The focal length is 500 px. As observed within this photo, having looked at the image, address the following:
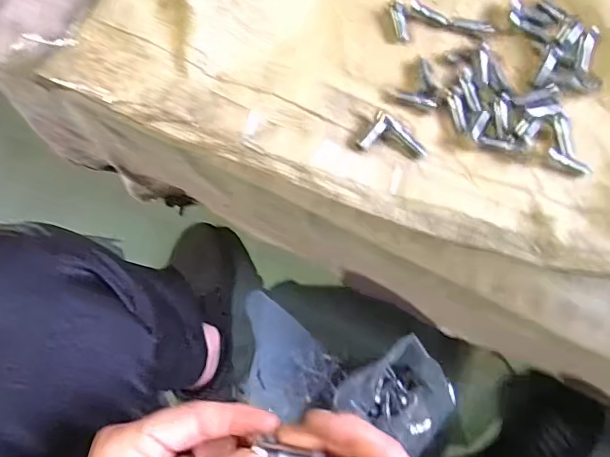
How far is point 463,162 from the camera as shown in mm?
420

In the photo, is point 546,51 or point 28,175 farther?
point 28,175

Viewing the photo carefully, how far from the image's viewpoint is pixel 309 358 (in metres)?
0.646

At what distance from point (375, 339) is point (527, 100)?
1.357 ft

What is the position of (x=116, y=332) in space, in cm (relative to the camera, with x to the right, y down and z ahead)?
(-11.6, 6.4, 30.0)

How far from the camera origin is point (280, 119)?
407mm

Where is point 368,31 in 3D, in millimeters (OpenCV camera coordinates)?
(57, -178, 449)

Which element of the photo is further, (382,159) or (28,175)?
(28,175)

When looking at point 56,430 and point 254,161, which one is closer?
point 56,430

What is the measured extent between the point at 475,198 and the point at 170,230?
46.3 centimetres

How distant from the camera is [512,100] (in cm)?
43.0

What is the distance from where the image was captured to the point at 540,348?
587 millimetres

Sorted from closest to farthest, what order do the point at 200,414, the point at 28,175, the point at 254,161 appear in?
1. the point at 200,414
2. the point at 254,161
3. the point at 28,175

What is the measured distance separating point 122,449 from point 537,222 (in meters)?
0.329

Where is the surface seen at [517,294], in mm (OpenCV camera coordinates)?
(172, 54, 409)

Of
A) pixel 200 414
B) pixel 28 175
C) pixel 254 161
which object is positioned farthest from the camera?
pixel 28 175

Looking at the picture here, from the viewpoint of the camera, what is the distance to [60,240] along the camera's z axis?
11.67 inches

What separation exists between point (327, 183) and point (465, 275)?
0.139 metres

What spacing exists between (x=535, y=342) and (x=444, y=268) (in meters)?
0.248

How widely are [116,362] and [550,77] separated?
0.412 meters

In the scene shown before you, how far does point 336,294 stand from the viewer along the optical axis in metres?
0.740

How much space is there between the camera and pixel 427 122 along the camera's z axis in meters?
0.427

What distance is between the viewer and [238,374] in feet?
2.076
